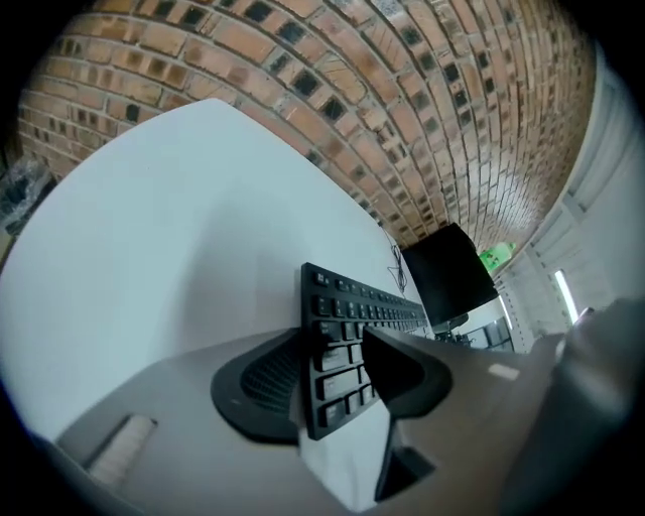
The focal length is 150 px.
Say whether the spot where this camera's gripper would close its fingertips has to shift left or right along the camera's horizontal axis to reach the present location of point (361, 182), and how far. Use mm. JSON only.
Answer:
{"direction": "right", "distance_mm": 94}

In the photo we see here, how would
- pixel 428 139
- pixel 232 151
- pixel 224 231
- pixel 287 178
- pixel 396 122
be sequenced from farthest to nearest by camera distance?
1. pixel 428 139
2. pixel 396 122
3. pixel 287 178
4. pixel 232 151
5. pixel 224 231

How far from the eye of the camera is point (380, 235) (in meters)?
0.490

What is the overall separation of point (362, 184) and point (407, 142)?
0.171 metres

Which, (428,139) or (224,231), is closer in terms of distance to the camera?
(224,231)

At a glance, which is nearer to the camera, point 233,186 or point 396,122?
point 233,186

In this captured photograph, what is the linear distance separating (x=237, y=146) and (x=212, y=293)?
0.197 metres

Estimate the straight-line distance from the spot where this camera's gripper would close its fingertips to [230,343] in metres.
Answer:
0.075

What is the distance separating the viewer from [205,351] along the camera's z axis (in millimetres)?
63

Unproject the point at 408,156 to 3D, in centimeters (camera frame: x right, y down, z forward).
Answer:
(22.9, -27.4, 35.0)

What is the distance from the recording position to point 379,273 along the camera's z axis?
12.70 inches

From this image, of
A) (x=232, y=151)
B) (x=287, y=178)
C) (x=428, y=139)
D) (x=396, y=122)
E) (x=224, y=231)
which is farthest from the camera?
(x=428, y=139)

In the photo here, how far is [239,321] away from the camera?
0.287 ft

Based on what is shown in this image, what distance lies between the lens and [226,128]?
161mm

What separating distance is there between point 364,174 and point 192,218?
0.415 m

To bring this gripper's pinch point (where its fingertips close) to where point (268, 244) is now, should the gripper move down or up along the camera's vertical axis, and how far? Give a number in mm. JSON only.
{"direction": "up", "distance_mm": 63}

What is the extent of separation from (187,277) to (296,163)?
28.2 centimetres

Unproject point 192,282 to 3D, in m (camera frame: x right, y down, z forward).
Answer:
(-0.082, 0.017, 0.075)

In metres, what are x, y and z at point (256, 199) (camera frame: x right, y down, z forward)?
(-0.076, -0.061, 0.151)

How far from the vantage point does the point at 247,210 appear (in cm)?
13.6

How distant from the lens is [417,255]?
708mm

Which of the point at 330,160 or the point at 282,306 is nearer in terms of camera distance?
the point at 282,306

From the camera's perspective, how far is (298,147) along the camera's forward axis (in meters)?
0.306

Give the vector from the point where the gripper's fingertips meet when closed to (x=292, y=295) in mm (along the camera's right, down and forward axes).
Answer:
(-38, -17, 21)

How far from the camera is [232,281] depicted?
97mm

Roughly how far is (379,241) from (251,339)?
0.427 metres

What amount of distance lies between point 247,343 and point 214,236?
8.0 centimetres
